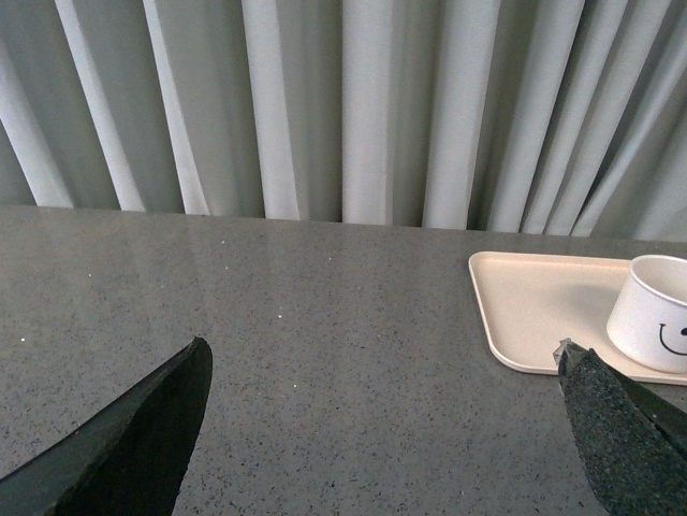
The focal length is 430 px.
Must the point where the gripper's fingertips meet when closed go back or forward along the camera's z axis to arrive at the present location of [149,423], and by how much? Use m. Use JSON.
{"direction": "back", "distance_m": 0.029}

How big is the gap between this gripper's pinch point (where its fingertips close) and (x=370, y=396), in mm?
305

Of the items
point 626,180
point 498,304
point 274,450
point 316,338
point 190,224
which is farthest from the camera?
point 190,224

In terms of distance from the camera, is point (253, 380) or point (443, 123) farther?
point (443, 123)

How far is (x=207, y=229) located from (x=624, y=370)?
587 millimetres

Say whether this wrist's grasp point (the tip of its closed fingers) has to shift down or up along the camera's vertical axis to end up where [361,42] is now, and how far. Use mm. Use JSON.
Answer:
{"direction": "up", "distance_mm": 302}

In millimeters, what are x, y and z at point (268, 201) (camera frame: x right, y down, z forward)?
(-122, -104, 707)

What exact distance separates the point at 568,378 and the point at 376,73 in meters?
0.537

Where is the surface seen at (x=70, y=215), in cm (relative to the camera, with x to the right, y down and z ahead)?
(-47.0, -8.4, 73.2)

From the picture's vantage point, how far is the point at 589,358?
0.296 ft

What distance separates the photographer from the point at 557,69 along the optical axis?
527mm

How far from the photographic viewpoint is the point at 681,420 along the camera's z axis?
0.238 ft

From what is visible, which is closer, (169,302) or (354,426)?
(354,426)

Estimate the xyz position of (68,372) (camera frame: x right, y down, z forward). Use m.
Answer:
(-0.268, 0.105, 0.414)

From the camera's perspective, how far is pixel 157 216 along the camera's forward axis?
0.728 m

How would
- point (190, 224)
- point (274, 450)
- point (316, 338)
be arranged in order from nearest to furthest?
1. point (274, 450)
2. point (316, 338)
3. point (190, 224)

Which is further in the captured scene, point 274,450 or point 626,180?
point 626,180

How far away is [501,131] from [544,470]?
464mm

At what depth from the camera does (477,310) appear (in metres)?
0.505

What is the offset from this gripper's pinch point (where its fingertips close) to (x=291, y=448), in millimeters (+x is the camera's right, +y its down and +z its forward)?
(-50, 126, 241)

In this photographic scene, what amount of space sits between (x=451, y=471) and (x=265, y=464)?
0.471ft

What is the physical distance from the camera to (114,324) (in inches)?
18.84

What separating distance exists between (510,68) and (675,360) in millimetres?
403

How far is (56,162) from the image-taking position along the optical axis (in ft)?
2.319

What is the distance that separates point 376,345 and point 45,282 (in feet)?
1.441

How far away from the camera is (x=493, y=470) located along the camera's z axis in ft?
1.077

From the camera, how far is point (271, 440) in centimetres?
34.9
